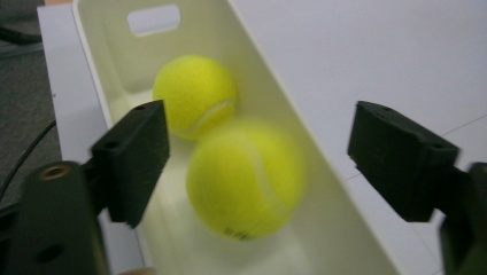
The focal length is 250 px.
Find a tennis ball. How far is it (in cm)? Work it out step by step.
Pixel: (195, 88)
Endpoints: (178, 59), (212, 128)
Size in the image = √((212 - 178)² + (128 - 59)²) = 77 px
Physical size ≈ 5.6 cm
Depth = focal length · physical size / size in the image = 250 · 5.6 / 77 = 18.2 cm
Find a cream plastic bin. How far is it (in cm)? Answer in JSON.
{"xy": [325, 243], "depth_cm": 15.1}
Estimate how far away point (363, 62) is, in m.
0.290
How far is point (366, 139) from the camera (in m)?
0.093
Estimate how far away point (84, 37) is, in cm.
14.2
